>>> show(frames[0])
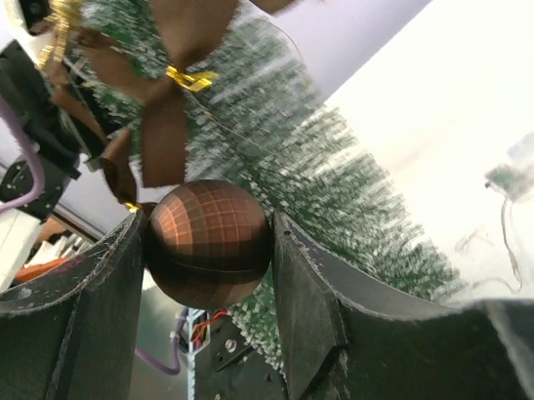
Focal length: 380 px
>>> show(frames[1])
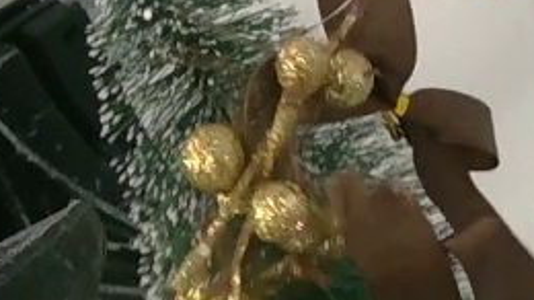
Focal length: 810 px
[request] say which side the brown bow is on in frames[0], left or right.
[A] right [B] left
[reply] [B]
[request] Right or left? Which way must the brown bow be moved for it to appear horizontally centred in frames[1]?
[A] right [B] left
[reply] [B]
